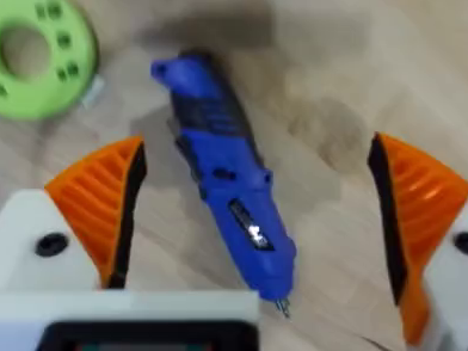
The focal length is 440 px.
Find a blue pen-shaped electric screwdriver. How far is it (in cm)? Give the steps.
Position in the image: (214, 134)
Opposite edges: (201, 197), (267, 168)
Span in the image = sqrt((267 - 201)^2 + (197 - 168)^2) = 72 px
Real span: about 5.3 cm
Depth = focal length * real span / span in the image = 440 * 5.3 / 72 = 32.4 cm
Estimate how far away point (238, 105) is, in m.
0.318
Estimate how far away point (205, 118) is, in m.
0.303
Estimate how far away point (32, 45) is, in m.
0.303
